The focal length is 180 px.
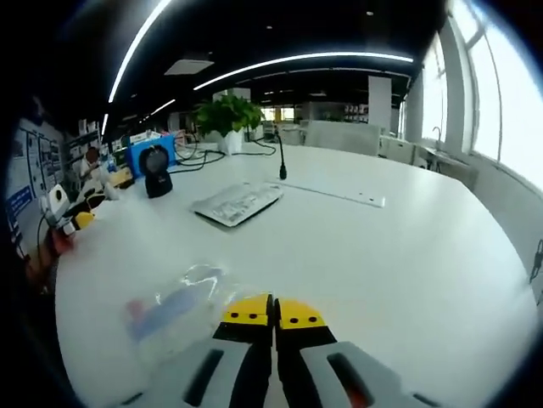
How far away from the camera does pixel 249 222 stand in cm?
29.3

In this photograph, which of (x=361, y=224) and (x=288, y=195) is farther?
(x=288, y=195)

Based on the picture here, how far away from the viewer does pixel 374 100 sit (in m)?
3.80

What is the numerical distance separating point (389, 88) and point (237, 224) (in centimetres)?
552.3

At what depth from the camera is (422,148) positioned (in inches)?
56.30

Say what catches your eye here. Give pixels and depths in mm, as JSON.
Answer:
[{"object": "blue box", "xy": [136, 153], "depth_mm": 532}, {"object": "keyboard", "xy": [237, 202], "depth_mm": 325}, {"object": "sheet goods", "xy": [174, 308], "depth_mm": 143}, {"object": "long white strip", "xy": [339, 194], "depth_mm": 383}, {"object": "potted plant", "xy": [225, 115], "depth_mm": 730}, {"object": "small microphone", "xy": [283, 168], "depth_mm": 452}]

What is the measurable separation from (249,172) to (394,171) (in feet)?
1.76

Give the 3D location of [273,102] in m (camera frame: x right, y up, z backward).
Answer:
(-0.279, 3.486, -5.088)

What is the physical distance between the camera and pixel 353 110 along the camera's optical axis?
15.155 ft

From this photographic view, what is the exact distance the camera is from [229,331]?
63 millimetres

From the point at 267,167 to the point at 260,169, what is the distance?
3.2 centimetres

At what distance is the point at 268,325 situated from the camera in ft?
0.24

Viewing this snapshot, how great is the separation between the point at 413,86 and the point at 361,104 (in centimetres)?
185.5

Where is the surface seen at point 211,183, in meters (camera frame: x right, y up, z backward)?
(-0.195, 0.075, -0.467)

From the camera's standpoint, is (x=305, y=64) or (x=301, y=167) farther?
(x=305, y=64)

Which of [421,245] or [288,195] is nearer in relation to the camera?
[421,245]

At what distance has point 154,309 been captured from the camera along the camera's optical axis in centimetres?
13.5

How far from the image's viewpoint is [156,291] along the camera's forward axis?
15.7 centimetres
